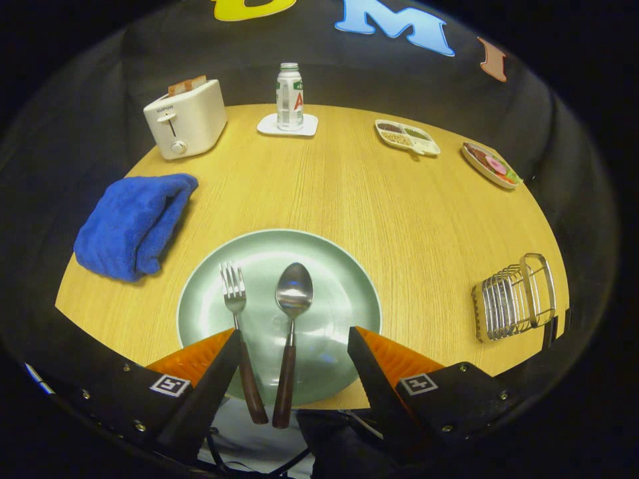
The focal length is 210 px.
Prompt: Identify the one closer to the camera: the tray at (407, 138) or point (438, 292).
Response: point (438, 292)

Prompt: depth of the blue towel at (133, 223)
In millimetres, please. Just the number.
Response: 169

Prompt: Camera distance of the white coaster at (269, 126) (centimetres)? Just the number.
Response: 41.0

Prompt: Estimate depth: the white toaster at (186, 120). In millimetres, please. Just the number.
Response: 254

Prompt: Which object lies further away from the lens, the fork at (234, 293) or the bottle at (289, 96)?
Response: bottle

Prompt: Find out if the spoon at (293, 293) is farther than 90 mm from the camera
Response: Yes

